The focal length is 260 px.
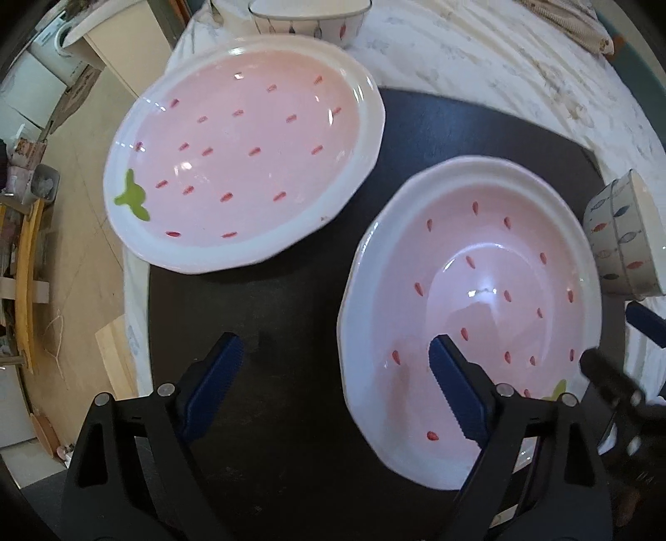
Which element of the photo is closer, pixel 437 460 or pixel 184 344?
pixel 437 460

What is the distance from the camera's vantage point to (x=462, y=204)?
13.8cm

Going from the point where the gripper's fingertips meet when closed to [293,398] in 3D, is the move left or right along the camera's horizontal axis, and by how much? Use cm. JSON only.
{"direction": "left", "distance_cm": 2.5}

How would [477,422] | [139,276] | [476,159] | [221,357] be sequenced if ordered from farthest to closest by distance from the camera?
[139,276] → [476,159] → [221,357] → [477,422]

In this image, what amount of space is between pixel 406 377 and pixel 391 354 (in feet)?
0.057

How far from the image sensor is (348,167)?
12.8 centimetres

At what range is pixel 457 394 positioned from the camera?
7.9 centimetres

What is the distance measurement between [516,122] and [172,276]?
0.329m

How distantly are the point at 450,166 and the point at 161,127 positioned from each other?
0.209 metres

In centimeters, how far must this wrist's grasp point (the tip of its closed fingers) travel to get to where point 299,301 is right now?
3.0

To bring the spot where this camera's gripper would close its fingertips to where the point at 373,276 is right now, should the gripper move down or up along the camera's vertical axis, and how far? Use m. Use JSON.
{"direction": "up", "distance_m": 0.031}

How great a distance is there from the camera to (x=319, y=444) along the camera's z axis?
13.3cm

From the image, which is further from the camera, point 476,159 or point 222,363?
point 476,159

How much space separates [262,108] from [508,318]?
0.746ft

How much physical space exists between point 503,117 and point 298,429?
1.018 feet

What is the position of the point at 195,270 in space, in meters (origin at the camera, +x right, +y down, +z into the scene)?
(-0.068, 0.002, 0.113)

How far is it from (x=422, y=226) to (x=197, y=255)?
12.0cm

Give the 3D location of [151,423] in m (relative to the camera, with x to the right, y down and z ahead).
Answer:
(-0.053, 0.045, 0.050)

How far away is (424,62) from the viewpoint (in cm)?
18.4

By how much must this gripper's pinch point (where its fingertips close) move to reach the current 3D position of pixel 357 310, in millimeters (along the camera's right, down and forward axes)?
(10, -16, -17)

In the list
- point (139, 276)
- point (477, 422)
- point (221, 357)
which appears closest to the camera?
point (477, 422)

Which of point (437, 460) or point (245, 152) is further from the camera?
point (245, 152)

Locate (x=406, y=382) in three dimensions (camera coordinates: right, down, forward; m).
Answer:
(0.038, 0.061, 0.123)

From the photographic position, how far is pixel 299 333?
143 mm

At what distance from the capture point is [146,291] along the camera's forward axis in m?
0.145

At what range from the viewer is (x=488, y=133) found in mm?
172

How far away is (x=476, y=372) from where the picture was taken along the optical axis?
78 mm
